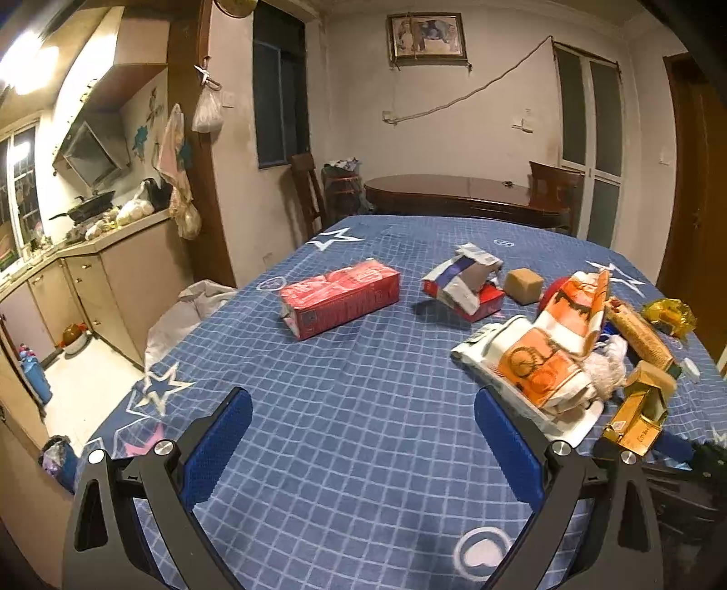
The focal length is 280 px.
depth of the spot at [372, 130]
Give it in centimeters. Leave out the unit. 190.5
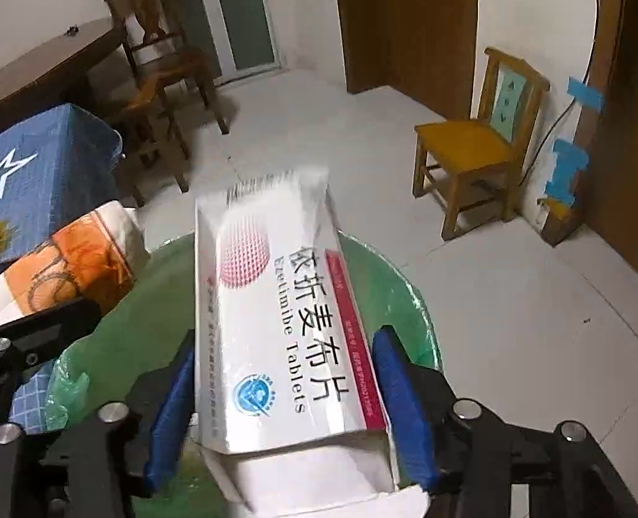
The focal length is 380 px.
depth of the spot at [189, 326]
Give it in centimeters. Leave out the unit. 28.6
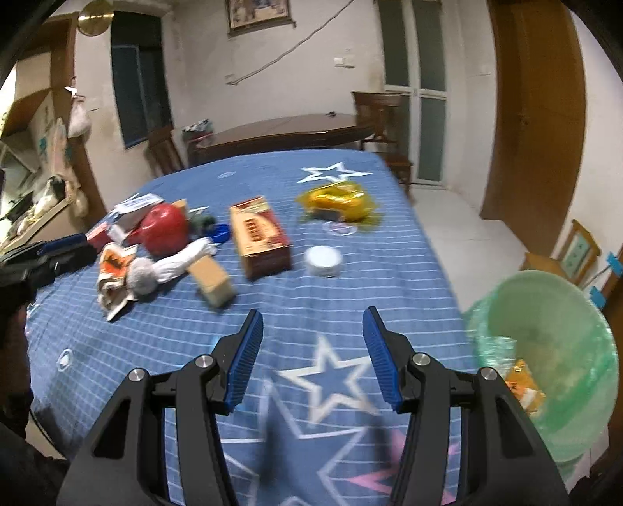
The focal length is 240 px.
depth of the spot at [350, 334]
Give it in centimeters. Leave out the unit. 17.9
